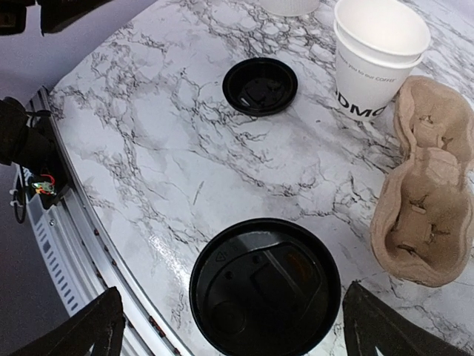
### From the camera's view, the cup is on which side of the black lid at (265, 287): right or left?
Right

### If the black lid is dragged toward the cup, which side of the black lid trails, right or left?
Left

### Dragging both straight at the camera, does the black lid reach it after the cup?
No

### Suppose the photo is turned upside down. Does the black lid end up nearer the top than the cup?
Yes

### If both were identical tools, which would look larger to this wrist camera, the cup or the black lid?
The black lid

